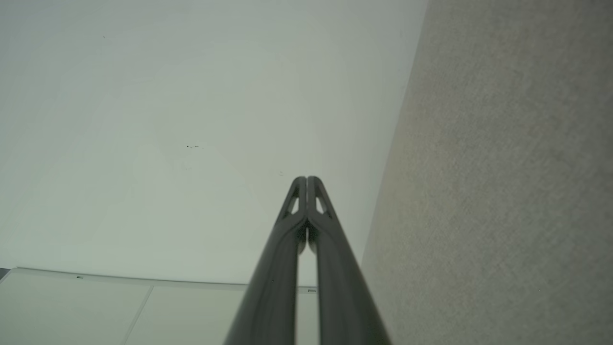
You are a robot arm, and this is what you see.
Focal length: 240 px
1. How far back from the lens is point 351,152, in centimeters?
approximately 60.0 cm
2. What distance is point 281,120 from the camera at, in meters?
approximately 0.567 m
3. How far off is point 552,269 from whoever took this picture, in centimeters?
approximately 12.5 cm
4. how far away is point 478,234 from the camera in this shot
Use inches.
approximately 7.1 in
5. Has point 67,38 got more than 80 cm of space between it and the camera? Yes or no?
no
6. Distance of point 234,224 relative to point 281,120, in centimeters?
approximately 36.9 cm
